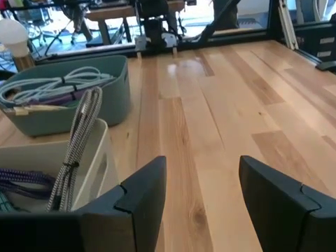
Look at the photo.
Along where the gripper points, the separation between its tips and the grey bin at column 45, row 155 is 144 mm.
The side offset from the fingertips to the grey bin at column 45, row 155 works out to 175 mm left.
